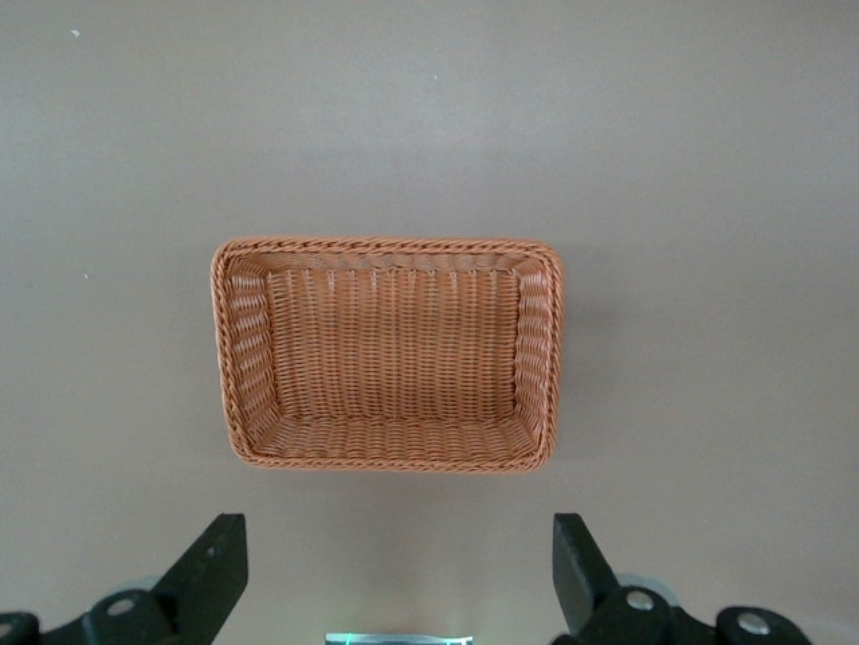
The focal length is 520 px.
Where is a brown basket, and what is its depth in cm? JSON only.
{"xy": [373, 352], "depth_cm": 57.7}
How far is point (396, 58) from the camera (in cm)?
50.7
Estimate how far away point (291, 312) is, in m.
0.568
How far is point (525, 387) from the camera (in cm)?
56.4
